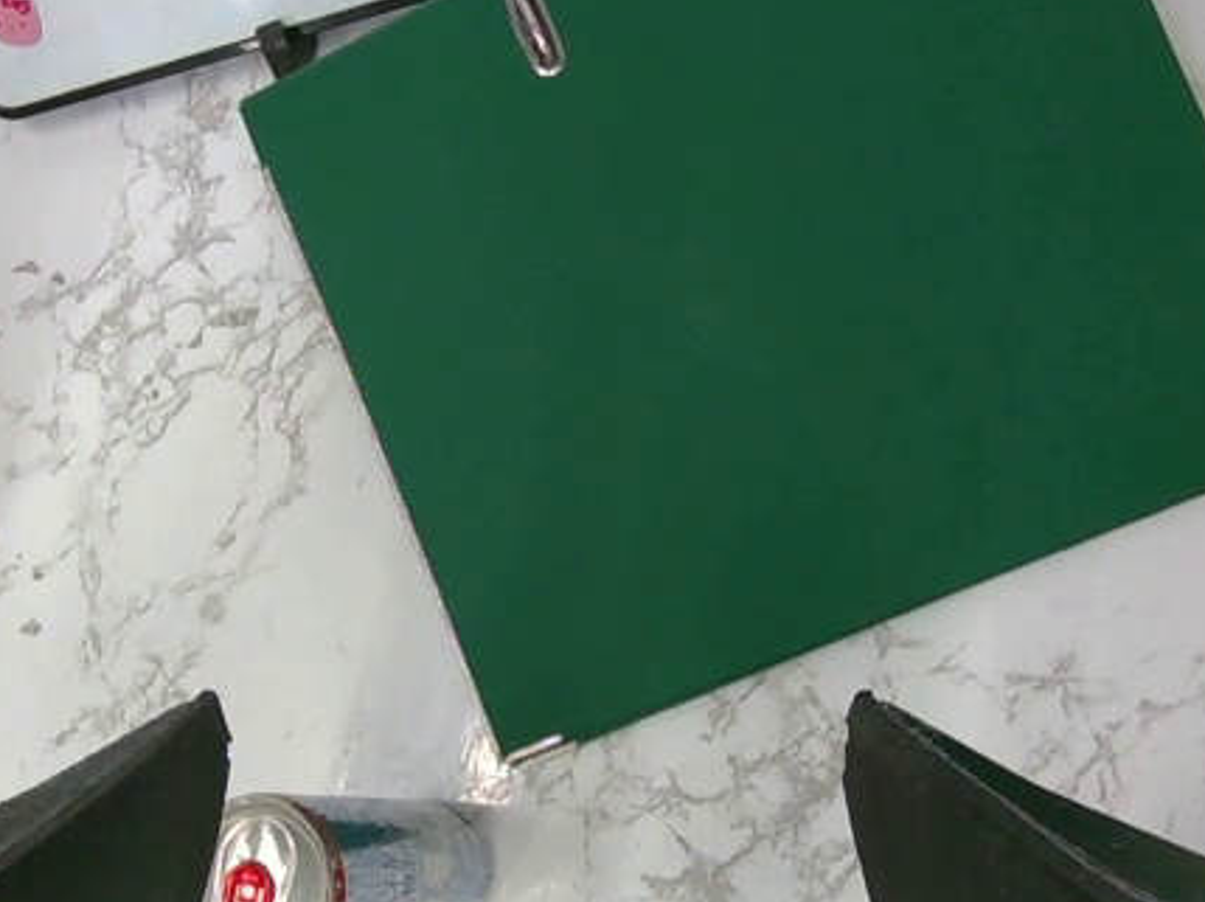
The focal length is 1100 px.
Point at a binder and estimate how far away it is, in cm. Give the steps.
Position in the image: (790, 265)
Edge pixels: (372, 418), (1183, 86)
Apparent span = √((1183 − 372)² + (418 − 86)²) = 876 px
Physical span ≈ 31.0 cm
Depth = focal length × physical span / apparent span = 1100 × 31.0 / 876 = 38.9 cm
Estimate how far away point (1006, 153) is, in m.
0.382
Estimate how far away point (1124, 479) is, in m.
0.375
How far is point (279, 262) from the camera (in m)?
0.500
